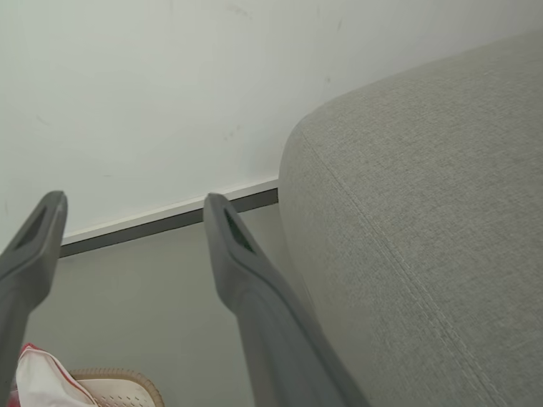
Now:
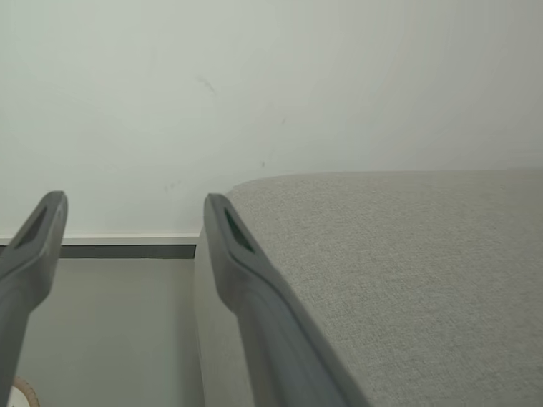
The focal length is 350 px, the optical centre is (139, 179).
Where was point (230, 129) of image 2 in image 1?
[283, 50]
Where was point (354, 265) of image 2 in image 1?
[497, 170]
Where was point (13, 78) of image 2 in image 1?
[41, 75]
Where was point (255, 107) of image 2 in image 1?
[306, 16]
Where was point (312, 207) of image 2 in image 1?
[416, 111]
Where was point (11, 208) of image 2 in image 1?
[81, 203]
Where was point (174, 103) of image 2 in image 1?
[212, 43]
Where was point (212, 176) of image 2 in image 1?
[275, 109]
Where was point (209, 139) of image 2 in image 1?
[261, 69]
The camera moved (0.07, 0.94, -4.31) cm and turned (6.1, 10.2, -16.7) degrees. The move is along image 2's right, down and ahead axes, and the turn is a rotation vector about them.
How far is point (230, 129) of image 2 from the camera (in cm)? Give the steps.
In image 1: (283, 50)
Lens distortion: small
With the camera's turn undone = (283, 50) rotated by (-6.1, -10.2, 16.7) degrees = (235, 131)
Shift in x = 235 - 230 = 5 px, too small to triangulate
Depth ≈ 73.2 cm
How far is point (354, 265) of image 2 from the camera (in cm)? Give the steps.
In image 1: (497, 170)
Lens distortion: too large to triangulate
Depth ≈ 32.0 cm
